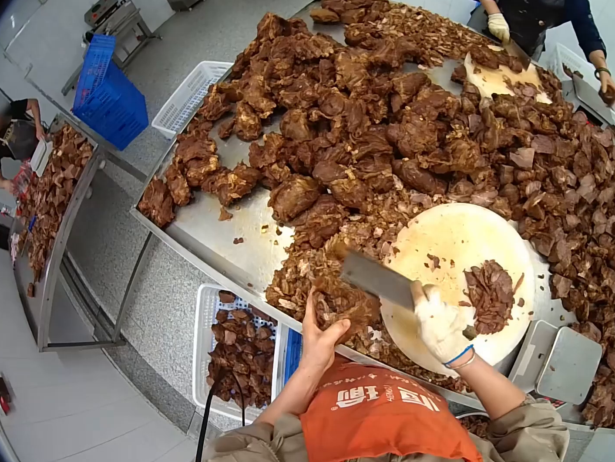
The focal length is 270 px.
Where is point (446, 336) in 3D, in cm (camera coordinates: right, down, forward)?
(22.1, 17.4, 37.0)

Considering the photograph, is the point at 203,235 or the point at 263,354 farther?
the point at 263,354

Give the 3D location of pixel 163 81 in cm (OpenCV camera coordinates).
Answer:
(-158.7, -154.4, 222.3)

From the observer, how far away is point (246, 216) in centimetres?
73.0

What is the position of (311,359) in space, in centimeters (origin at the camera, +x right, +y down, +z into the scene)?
(0.0, 19.4, 37.7)

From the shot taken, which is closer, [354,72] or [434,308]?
[434,308]

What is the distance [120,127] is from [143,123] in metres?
0.465

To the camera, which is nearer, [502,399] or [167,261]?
[502,399]

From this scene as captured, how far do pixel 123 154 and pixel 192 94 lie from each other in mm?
1014

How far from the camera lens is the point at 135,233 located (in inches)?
72.80

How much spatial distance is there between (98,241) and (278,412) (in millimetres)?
2371

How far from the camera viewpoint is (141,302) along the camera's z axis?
65.86 inches

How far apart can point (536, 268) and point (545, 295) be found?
85 mm

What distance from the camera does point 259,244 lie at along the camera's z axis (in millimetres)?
699

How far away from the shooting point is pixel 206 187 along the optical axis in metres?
0.731

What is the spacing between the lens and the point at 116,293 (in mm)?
1701

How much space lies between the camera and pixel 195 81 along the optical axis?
1645 mm

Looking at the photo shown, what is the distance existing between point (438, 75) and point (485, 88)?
179 mm

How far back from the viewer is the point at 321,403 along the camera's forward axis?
34.1 centimetres

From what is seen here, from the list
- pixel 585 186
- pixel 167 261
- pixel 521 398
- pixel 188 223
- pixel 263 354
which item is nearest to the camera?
pixel 521 398

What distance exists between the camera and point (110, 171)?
80.23 inches

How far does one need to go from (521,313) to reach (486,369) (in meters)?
0.328

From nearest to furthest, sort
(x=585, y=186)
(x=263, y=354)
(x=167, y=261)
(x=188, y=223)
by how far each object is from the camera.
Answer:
(x=585, y=186)
(x=188, y=223)
(x=263, y=354)
(x=167, y=261)
